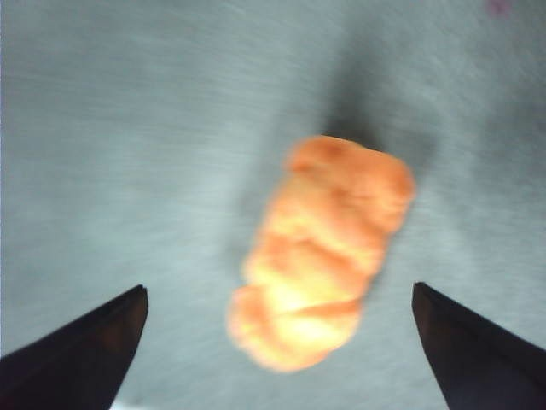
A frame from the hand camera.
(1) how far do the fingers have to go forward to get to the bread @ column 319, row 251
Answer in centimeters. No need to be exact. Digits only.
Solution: 4
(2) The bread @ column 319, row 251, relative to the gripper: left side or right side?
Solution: right
